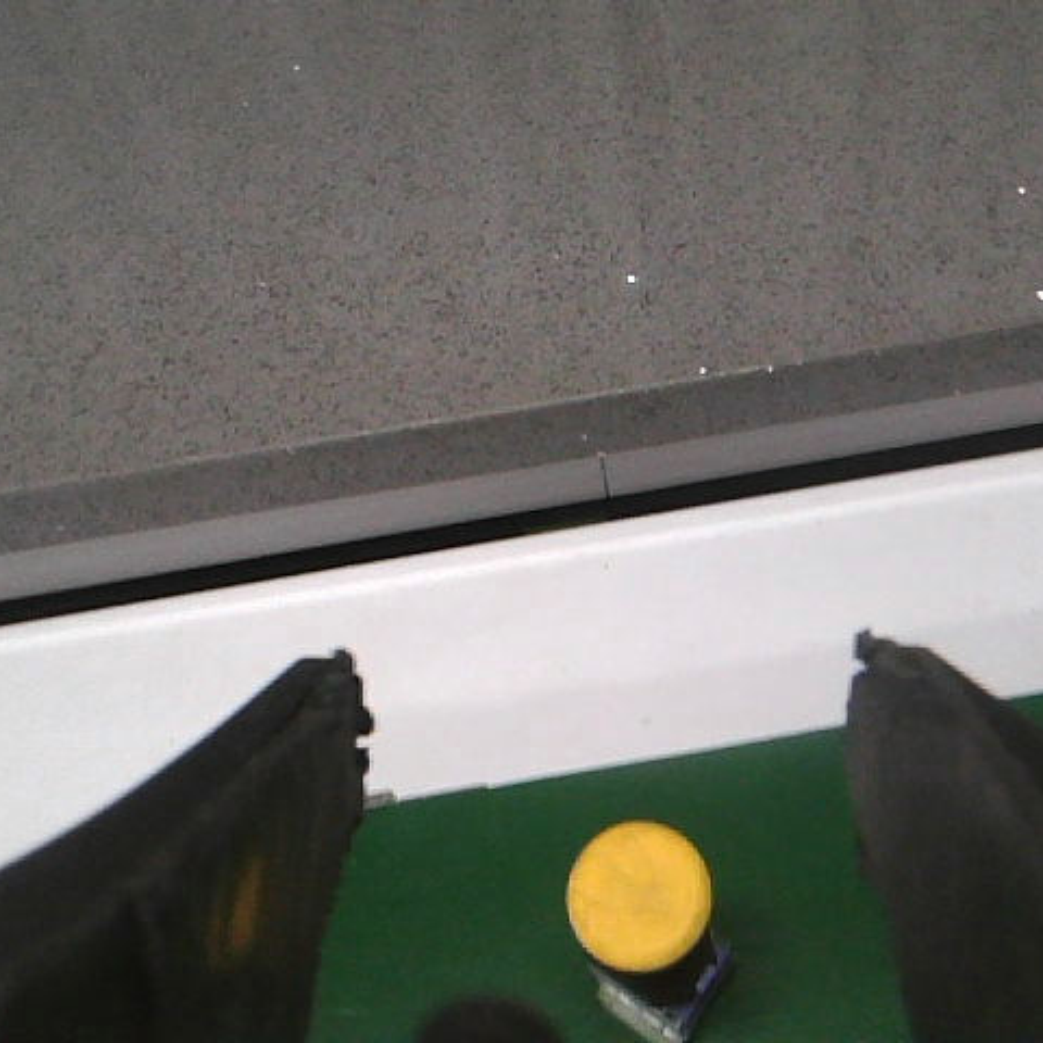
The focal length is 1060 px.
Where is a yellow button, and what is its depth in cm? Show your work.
Position in the image: (639, 878)
Edges: (639, 822), (639, 972)
Apparent size = 972 - 822 = 150 px
Physical size ≈ 3.8 cm
Distance = focal length · physical size / apparent size = 1060 · 3.8 / 150 = 26.9 cm
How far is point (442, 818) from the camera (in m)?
0.380
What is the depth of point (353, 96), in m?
0.674
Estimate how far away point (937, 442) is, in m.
0.551
